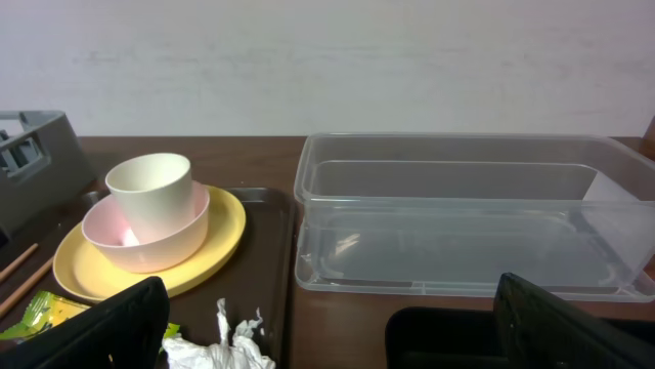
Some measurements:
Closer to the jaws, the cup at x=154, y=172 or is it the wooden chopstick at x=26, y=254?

the cup

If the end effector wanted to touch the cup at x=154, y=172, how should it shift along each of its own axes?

left 173 mm, down 57 mm, forward 233 mm

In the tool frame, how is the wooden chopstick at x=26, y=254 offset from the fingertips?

left 314 mm, down 140 mm, forward 209 mm

